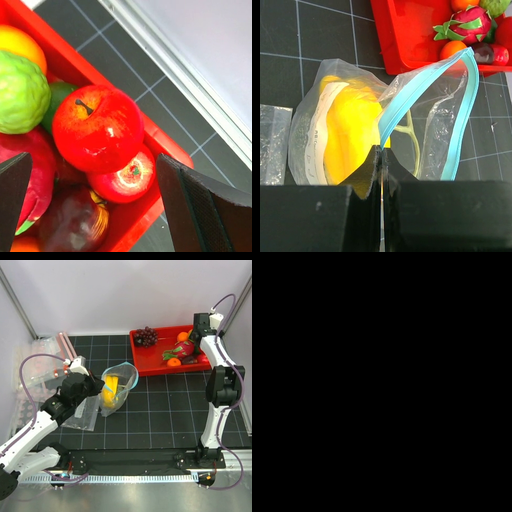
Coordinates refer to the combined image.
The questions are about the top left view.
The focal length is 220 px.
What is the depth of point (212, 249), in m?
0.080
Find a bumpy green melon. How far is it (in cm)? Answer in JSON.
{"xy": [6, 92], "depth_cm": 17.3}
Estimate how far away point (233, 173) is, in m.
0.309
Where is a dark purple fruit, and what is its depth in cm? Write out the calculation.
Position in the image: (73, 220)
Endpoints: (39, 227), (108, 217)
Size in the image = √((108 − 39)² + (227 − 217)²) = 70 px
True size ≈ 7.4 cm
Distance from the camera = focal length × true size ÷ size in the image = 220 × 7.4 ÷ 70 = 23.3 cm
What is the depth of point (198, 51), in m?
0.305
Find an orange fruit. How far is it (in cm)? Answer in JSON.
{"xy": [6, 42], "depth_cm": 21.5}
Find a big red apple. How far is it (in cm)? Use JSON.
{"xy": [97, 128], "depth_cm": 16.7}
